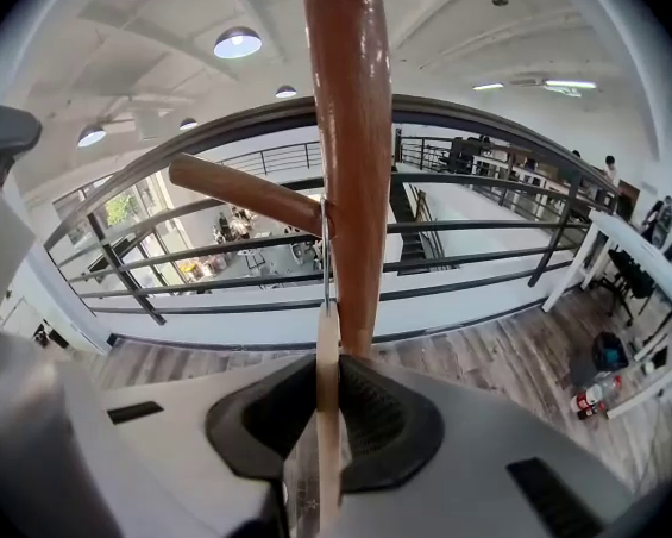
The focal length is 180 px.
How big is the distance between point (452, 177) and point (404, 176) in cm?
17.4

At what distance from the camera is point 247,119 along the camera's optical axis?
347 mm

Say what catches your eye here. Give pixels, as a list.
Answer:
- low peg (244,194)
- hanger (328,430)

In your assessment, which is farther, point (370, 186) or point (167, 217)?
point (167, 217)

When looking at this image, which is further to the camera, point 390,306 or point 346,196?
point 390,306

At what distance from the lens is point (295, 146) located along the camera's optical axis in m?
4.795

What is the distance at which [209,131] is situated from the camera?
344 millimetres

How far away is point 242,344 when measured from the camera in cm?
79.7

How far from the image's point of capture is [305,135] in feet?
15.040

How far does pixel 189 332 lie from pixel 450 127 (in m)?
1.471

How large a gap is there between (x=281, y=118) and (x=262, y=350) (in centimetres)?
91.8

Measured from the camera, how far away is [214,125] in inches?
13.37

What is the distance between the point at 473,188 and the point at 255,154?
233.44 inches

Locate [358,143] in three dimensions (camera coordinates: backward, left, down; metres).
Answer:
(-0.077, -0.011, -0.061)

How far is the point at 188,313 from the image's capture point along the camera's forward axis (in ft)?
2.853

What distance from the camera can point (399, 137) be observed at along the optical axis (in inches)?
189.81

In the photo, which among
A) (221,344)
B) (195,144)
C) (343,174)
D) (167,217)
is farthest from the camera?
(221,344)

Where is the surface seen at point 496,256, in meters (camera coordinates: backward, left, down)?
(-0.706, -0.773, -0.059)
